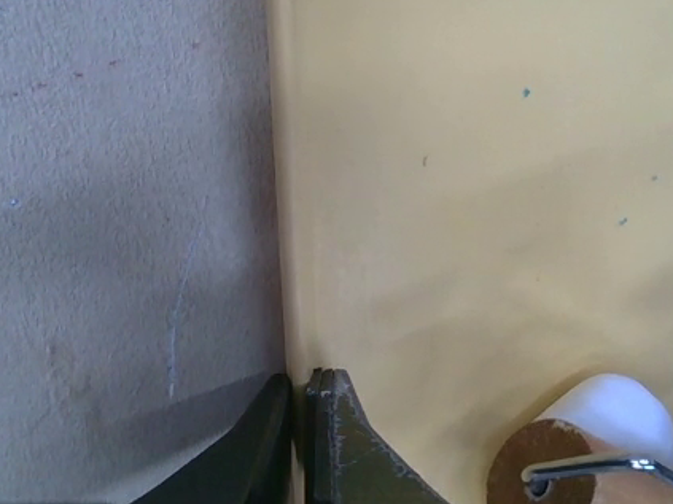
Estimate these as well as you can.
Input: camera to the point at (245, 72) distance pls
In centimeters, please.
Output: 13.0
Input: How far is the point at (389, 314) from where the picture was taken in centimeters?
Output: 15.8
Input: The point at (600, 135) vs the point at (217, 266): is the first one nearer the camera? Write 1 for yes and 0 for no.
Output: 0
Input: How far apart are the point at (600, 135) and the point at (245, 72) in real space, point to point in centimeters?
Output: 9.1
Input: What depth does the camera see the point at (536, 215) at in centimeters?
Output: 16.7
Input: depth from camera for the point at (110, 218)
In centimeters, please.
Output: 12.7
